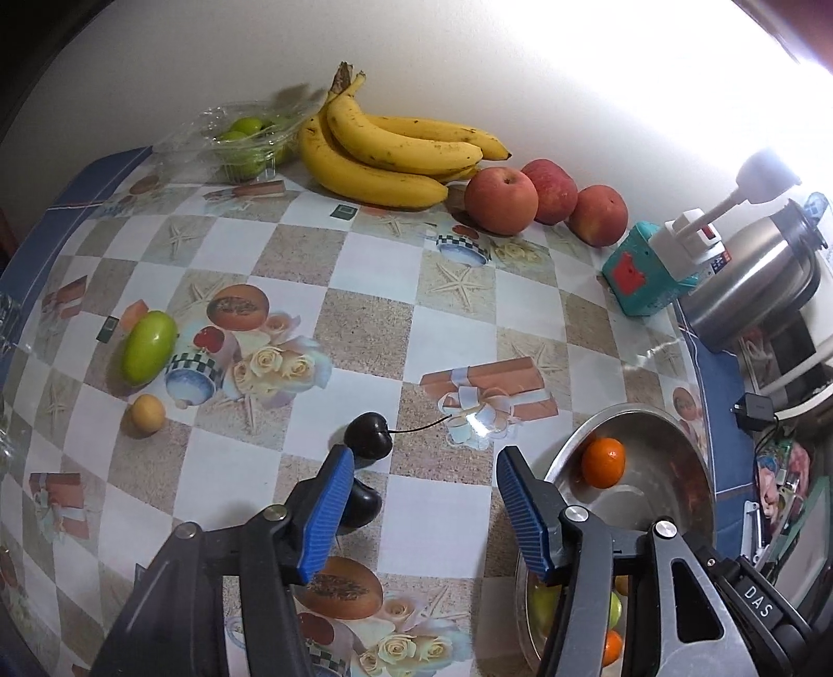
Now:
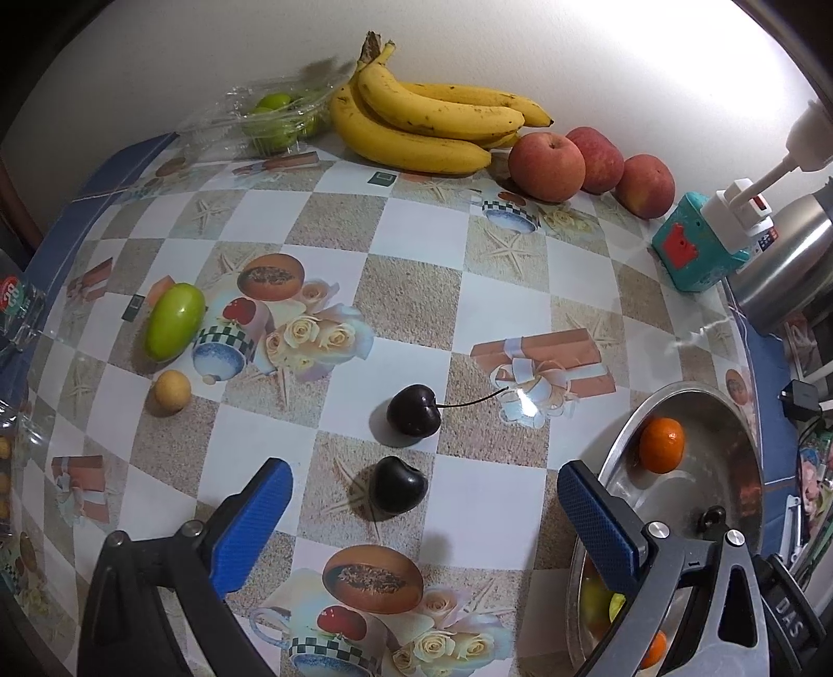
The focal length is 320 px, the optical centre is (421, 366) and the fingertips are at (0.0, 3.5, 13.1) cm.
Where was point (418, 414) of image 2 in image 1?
[372, 439]
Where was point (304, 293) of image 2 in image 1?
[269, 325]
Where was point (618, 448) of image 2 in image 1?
[557, 466]
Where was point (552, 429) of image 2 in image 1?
[496, 450]
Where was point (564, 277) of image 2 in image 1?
[511, 308]
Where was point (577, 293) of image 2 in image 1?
[523, 324]
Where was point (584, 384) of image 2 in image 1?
[527, 409]
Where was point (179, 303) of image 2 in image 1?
[153, 331]
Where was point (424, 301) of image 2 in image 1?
[378, 334]
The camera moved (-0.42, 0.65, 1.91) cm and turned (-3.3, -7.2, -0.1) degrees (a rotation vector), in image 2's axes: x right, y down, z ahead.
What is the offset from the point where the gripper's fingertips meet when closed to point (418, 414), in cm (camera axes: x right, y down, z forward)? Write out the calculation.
Same point in image 1: (372, 439)
Lens distortion: small
Without the rotation = (372, 439) rotated by (3.3, 7.2, 0.1) degrees = (413, 419)
Shift in x = 413 − 418 = -5 px, too small to triangulate
Estimated depth ≈ 15.5 cm
Right of the camera = (x − centre x) × depth ÷ focal length = (418 − 421) × 15.5 ÷ 320 = -0.1 cm
Down from the camera = (y − centre y) × depth ÷ focal length = (414 − 366) × 15.5 ÷ 320 = 2.3 cm
Offset = (right, down, depth) − fingertips = (-0.1, 2.3, 15.5) − (0.0, 3.5, 13.1) = (-0.1, -1.2, 2.4) cm
Between the fingers? no
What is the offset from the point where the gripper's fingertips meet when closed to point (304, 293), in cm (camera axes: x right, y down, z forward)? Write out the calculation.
Same point in image 1: (269, 325)
Lens distortion: too large to triangulate
Estimated depth ≈ 19.6 cm
Right of the camera ≈ -7.7 cm
Down from the camera ≈ -4.8 cm
Offset = (right, down, depth) − fingertips = (-7.7, -4.8, 19.6) − (0.0, 3.5, 13.1) = (-7.7, -8.3, 6.5) cm
Between the fingers? no
